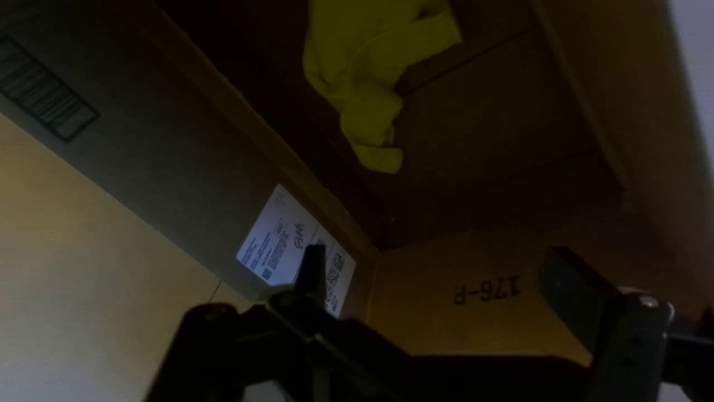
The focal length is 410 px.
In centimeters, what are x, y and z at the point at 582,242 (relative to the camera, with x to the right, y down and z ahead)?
(22.9, 4.0, 41.9)

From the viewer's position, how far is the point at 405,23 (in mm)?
427

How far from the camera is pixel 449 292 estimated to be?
487 millimetres

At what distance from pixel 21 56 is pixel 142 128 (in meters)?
0.095

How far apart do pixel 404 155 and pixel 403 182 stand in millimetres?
54

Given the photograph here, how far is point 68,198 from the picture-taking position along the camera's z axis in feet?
1.038

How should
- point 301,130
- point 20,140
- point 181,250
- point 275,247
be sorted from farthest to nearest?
point 301,130 > point 275,247 > point 181,250 > point 20,140

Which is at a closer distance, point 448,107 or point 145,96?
point 145,96

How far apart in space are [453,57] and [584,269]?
0.372 meters

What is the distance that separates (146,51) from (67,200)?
0.541 feet

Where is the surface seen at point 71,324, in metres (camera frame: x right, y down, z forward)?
(-0.212, 0.089, 0.302)

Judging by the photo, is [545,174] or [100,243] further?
[545,174]

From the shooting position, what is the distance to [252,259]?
0.432 metres

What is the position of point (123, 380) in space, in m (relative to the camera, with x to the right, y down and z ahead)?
(-0.182, 0.137, 0.317)

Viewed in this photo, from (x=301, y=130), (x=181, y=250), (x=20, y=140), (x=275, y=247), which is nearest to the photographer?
(x=20, y=140)

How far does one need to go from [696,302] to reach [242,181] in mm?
425

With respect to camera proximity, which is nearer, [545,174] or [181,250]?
[181,250]

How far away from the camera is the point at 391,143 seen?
557 mm

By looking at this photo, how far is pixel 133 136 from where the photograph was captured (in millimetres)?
359

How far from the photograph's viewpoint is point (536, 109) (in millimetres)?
474

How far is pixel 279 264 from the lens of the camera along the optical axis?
0.458 metres

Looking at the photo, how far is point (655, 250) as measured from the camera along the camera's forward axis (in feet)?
1.203

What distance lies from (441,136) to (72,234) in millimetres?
410
